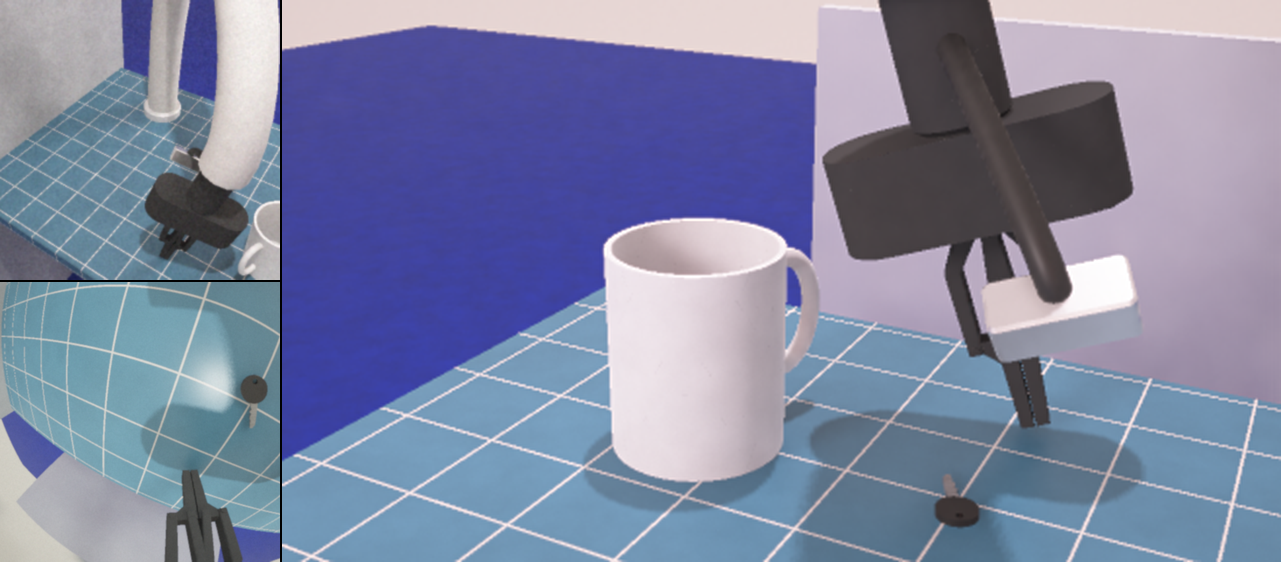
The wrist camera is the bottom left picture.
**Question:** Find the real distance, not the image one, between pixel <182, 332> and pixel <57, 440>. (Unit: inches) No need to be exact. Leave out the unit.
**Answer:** 10

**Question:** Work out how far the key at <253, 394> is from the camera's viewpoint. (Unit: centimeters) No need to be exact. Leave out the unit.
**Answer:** 8

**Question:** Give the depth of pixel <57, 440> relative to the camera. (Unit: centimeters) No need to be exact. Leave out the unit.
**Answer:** 23

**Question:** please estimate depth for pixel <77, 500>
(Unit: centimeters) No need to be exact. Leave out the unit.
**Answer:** 47

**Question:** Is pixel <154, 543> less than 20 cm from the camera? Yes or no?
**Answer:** No

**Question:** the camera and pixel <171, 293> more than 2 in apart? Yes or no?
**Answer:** Yes

